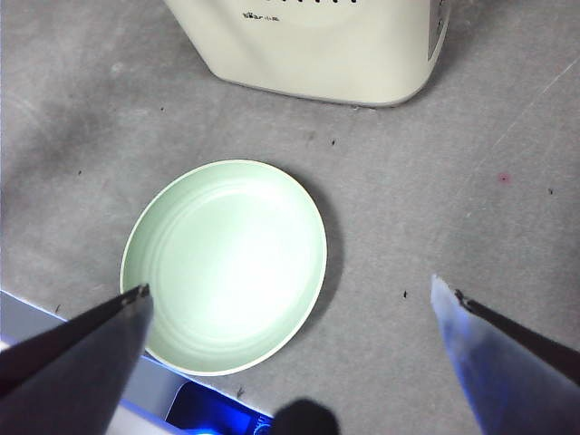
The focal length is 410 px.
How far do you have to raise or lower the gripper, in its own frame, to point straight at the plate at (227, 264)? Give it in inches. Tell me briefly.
Shift 4.3 in down.

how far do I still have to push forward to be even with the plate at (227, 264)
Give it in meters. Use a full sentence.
Along where the gripper points, the separation between its tips and the plate at (227, 264) is 0.229 m.

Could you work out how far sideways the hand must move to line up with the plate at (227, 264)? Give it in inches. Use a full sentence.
The arm's lateral step to align the jaws with the plate at (227, 264) is 2.6 in to the left.

